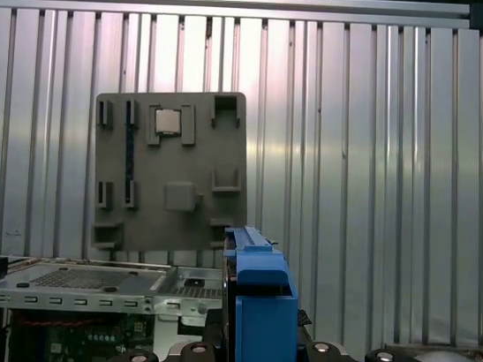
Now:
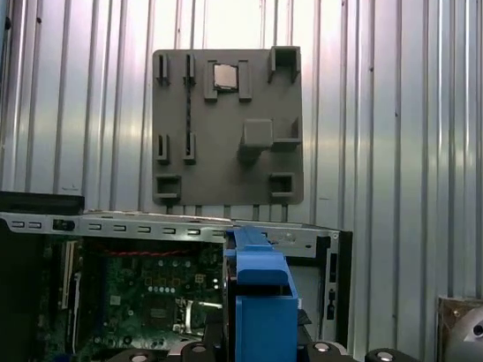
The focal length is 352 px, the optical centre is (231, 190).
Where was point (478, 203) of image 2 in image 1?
[425, 247]
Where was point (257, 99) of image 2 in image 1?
[200, 144]
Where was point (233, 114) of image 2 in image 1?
[176, 159]
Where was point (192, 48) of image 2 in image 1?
[137, 91]
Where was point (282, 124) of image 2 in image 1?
[224, 169]
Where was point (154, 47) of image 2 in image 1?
[99, 89]
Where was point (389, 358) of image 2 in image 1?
on the gripper
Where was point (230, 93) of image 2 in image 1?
[173, 137]
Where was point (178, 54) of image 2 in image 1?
[120, 99]
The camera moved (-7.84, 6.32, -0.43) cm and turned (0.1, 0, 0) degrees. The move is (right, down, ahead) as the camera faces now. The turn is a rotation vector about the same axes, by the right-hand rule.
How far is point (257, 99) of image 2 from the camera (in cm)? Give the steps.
In image 1: (200, 144)
Lens distortion: small
Corrected for the turn = (200, 144) rotated by (-0.1, 0, 0) degrees = (200, 145)
Disparity in x = 200 - 257 = -57 px
Pixels from centre = 200 - 231 = -31 px
Depth = (focal length * move right - pixels from centre * move ahead) / disparity = (352 * (-7.84) - (-31) * (-0.43)) / (-57) = (-2759.68 - 13.33) / (-57) = -2773.01 / (-57) = 48.6 cm
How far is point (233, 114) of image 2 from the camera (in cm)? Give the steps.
In image 1: (176, 159)
Lens distortion: small
Corrected for the turn = (176, 159) rotated by (-0.1, 0, 0) degrees = (176, 160)
Disparity in x = 176 - 233 = -57 px
Pixels from centre = 176 - 231 = -55 px
Depth = (focal length * move right - pixels from centre * move ahead) / disparity = (352 * (-7.84) - (-55) * (-0.43)) / (-57) = (-2759.68 - 23.65) / (-57) = -2783.33 / (-57) = 48.8 cm
